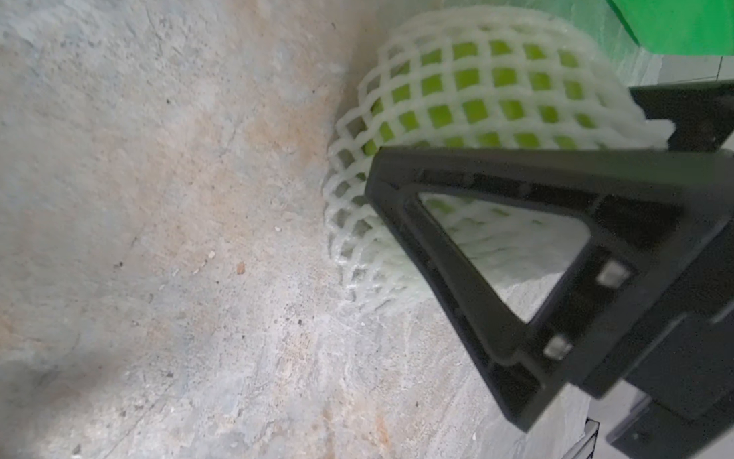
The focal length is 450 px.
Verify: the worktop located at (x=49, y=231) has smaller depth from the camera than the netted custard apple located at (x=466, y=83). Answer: yes
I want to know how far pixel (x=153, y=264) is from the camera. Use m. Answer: Around 0.103 m.
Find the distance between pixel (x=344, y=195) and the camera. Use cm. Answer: 16.2 cm.
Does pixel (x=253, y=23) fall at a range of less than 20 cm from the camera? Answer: yes
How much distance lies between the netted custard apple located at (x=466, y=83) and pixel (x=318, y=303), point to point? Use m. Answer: About 0.079 m, straight-line.
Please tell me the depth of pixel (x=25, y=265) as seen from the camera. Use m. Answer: It's roughly 0.078 m from the lens.
